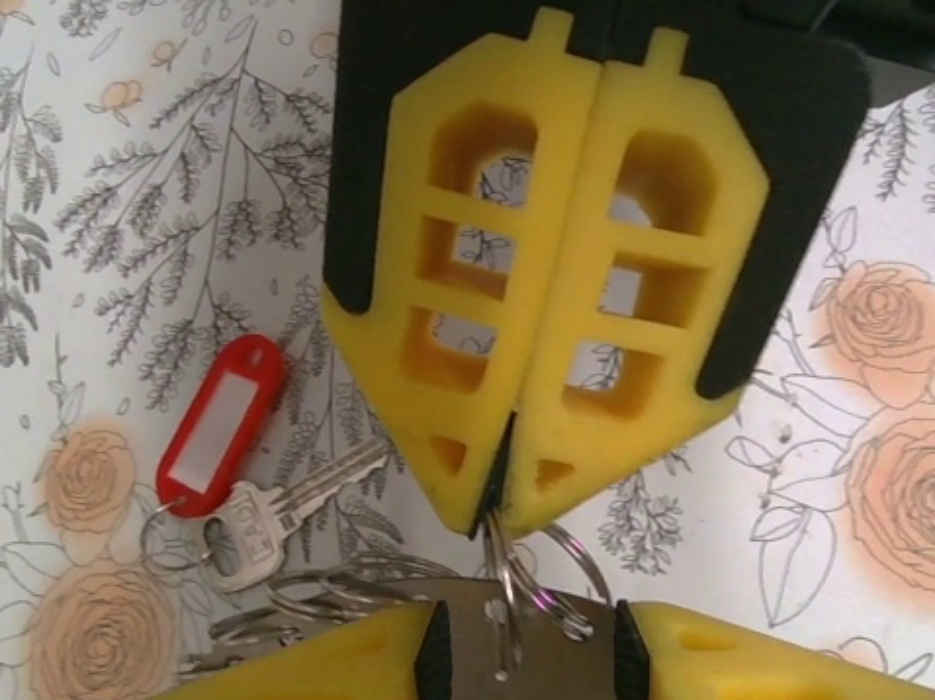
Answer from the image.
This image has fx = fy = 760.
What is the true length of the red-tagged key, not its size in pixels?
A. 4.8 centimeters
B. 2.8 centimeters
A
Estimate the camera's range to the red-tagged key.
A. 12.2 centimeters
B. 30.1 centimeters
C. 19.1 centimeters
C
